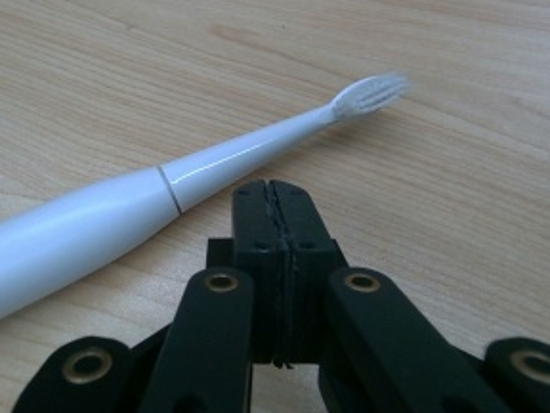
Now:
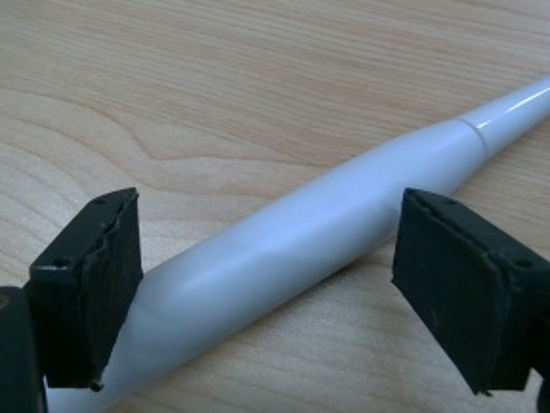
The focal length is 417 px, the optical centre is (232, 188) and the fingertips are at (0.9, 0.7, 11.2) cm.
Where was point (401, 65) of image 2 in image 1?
[168, 106]
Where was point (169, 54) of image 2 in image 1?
out of view
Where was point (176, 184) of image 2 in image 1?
out of view
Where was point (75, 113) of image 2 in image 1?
out of view
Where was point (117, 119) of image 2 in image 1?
out of view
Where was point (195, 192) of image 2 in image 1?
out of view
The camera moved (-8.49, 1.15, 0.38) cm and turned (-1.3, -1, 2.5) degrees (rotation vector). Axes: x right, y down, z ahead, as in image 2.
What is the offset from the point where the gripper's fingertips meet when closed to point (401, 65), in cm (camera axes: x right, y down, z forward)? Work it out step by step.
Same point in image 1: (168, 106)
Lens distortion: small
Without the rotation = (168, 106) rotated by (1.3, 1, -2.5) degrees = (171, 99)
Disparity in x = 171 - 401 = -230 px
Pixels from centre = 171 - 232 = -61 px
Depth = (focal length * move right - pixels from centre * move ahead) / disparity = (417 * (-8.49) - (-61) * 0.38) / (-230) = (-3540.33 - (-23.18)) / (-230) = -3517.15 / (-230) = 15.3 cm
Right of the camera = (x - centre x) * depth / focal length = (401 - 232) * 15.3 / 417 = 6.2 cm
Down from the camera = (y - centre y) * depth / focal length = (65 - 188) * 15.3 / 417 = -4.5 cm
From the fingertips = (right, down, depth) - fingertips = (6.2, -4.5, 15.3) - (0.9, 0.7, 11.2) = (5.3, -5.2, 4.1) cm
Would the fingertips close on that exact spot? no
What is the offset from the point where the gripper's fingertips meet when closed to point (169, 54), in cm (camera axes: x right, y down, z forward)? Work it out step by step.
Same point in image 1: out of view, so can't triangulate
Depth by eye ≈ 16.7 cm
Right of the camera = (x - centre x) * depth / focal length = (169 - 232) * 16.7 / 417 = -2.5 cm
Down from the camera = (y - centre y) * depth / focal length = (54 - 188) * 16.7 / 417 = -5.4 cm
From the fingertips = (right, down, depth) - fingertips = (-2.5, -5.4, 16.7) - (0.9, 0.7, 11.2) = (-3.4, -6.1, 5.5) cm
Would the fingertips close on that exact spot? no
